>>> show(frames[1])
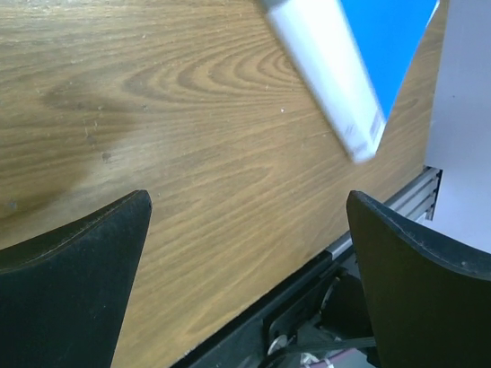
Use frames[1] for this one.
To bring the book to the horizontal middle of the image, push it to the left.
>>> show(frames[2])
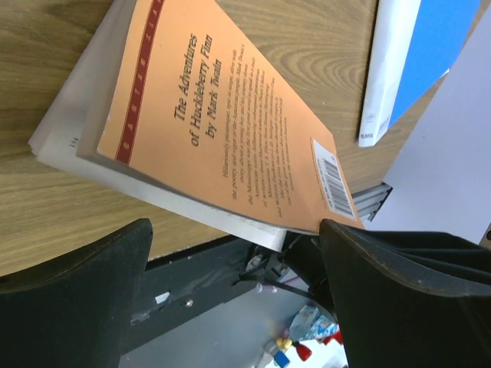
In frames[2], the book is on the left.
